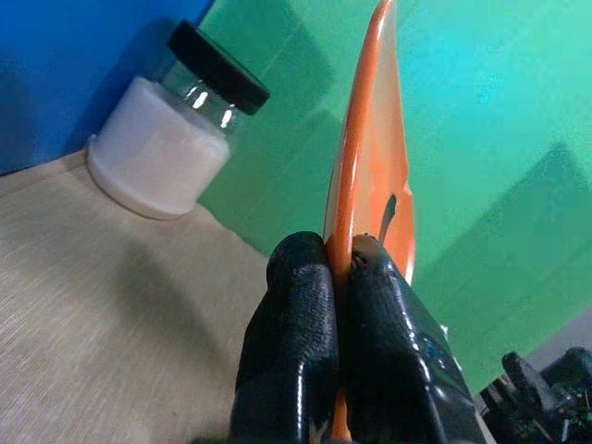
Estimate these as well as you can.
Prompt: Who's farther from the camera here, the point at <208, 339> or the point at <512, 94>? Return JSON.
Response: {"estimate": "point at <512, 94>"}

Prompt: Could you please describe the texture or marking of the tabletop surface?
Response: The surface has a fine, streaky grain that looks like wood.

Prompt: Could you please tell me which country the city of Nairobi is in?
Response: Kenya

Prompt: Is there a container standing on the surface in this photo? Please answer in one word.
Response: Yes

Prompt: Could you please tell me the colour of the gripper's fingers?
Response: The gripper's fingers are black.

